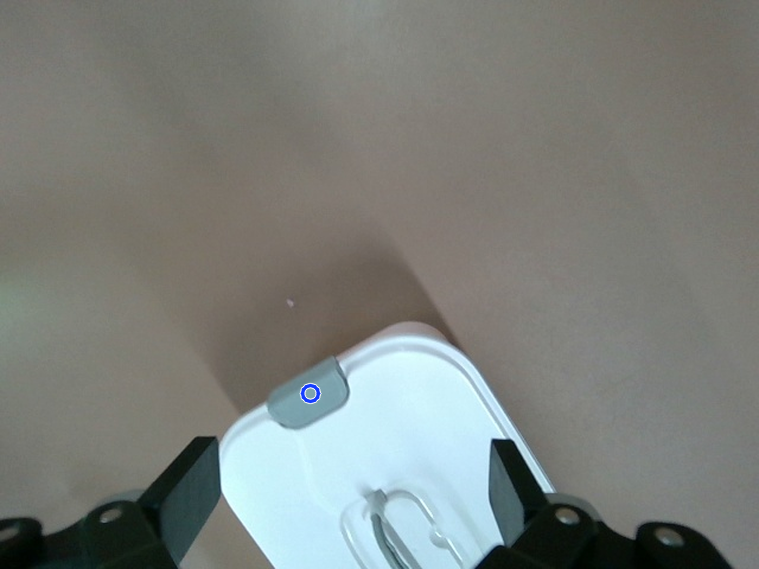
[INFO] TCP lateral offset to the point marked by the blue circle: Left: 4.5 cm.
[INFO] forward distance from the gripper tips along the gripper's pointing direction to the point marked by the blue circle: 17.8 cm.
